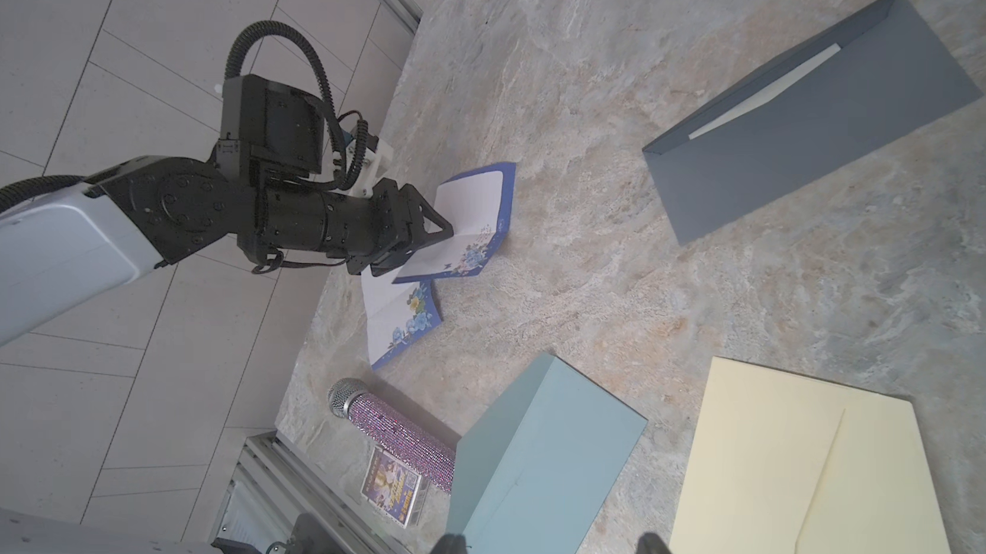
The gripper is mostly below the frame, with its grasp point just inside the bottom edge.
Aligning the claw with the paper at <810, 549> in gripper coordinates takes 0.186 m right and 0.172 m down.
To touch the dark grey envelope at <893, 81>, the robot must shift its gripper 0.273 m right, 0.107 m up and 0.303 m forward.
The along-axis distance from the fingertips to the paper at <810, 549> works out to 0.125 m.
